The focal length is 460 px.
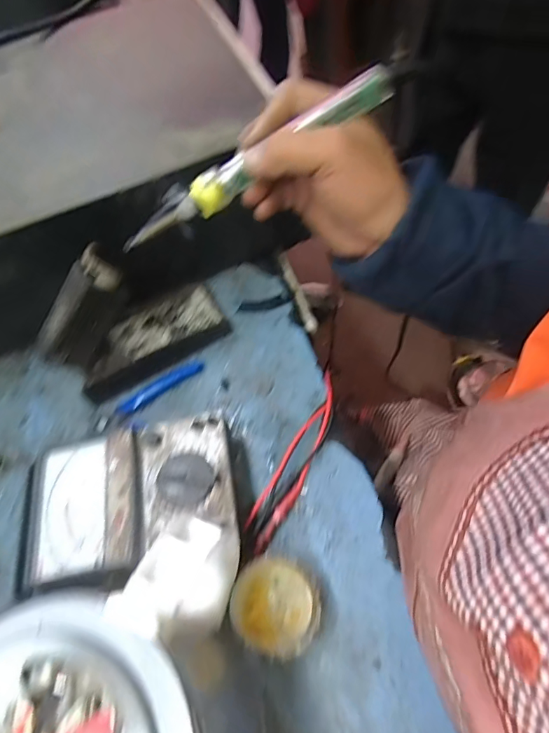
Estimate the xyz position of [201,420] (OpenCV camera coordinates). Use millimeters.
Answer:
(-62, 46, 389)

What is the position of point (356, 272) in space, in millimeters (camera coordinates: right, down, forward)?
(60, -69, 338)

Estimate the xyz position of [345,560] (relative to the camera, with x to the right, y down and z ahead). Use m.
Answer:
(0.054, 0.148, 0.349)

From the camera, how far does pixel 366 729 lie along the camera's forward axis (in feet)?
0.992

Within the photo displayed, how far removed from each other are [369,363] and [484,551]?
1062 millimetres

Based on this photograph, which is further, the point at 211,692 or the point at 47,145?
the point at 47,145

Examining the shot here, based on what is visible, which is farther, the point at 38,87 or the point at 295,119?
the point at 38,87

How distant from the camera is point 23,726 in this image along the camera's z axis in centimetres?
19.6

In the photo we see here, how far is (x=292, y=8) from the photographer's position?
6.369ft

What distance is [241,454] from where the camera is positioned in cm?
41.2

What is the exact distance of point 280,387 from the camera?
0.440m

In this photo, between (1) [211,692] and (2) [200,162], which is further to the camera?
(2) [200,162]

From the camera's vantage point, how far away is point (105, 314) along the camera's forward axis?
40.9 centimetres

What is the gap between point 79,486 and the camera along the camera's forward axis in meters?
0.380

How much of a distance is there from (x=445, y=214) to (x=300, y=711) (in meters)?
0.354

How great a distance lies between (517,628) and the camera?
0.171 meters

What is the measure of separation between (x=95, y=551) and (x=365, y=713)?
8.70 inches

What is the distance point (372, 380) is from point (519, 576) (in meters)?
1.123

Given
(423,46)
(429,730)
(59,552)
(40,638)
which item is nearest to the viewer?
(40,638)

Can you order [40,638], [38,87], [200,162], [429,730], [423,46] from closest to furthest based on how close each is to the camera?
[40,638]
[429,730]
[200,162]
[38,87]
[423,46]

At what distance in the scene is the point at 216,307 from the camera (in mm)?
499

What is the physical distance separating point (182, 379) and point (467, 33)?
0.731 metres

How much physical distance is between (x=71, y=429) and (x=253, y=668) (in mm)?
273
